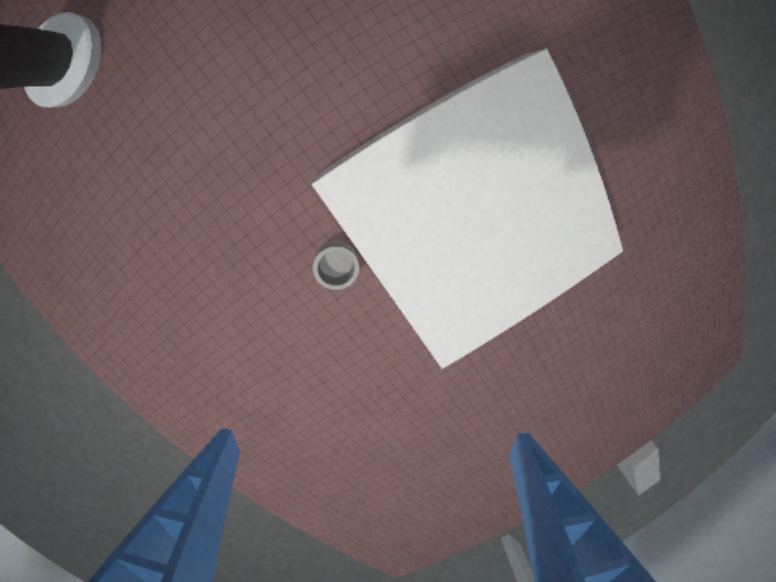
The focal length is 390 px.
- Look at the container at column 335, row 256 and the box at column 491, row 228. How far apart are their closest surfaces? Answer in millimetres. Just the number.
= 7
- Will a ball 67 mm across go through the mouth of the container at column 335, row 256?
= No.
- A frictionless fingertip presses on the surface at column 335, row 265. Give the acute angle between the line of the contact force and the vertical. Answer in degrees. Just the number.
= 0
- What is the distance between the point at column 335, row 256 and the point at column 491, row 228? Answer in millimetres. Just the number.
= 139
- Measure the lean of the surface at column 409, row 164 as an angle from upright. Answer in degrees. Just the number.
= 90
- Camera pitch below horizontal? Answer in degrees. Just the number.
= 64
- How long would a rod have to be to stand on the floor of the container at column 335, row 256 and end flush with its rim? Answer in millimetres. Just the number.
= 18
